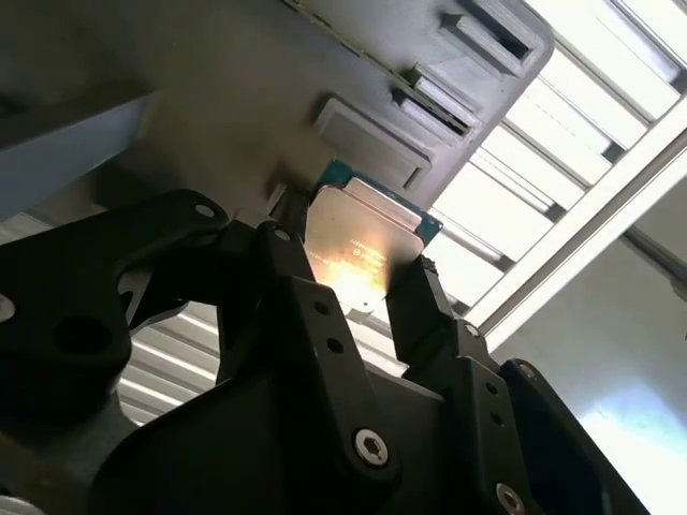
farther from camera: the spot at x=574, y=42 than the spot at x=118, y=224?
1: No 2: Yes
2
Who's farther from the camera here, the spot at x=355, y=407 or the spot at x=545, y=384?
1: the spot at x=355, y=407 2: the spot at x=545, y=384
2
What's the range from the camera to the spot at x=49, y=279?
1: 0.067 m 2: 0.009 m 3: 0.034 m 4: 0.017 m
1
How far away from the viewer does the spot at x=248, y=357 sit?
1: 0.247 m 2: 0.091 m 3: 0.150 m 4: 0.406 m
2
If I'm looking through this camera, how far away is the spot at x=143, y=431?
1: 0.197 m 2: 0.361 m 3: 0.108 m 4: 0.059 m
4
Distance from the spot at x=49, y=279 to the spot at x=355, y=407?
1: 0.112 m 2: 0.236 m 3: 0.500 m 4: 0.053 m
4
